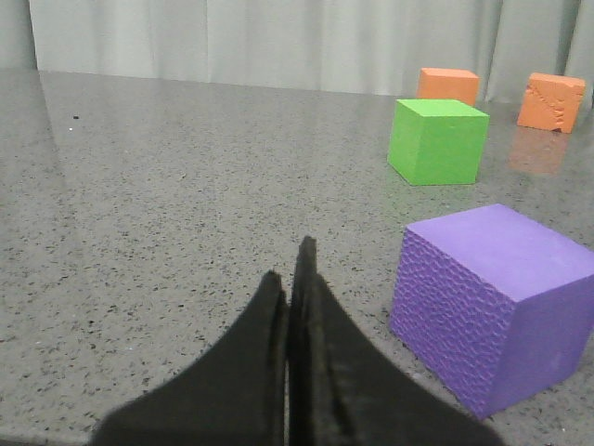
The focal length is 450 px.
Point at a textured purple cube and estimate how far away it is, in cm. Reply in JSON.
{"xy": [494, 308], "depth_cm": 16.5}
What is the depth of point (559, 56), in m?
0.68
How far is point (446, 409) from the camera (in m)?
0.07
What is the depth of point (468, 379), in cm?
18.3
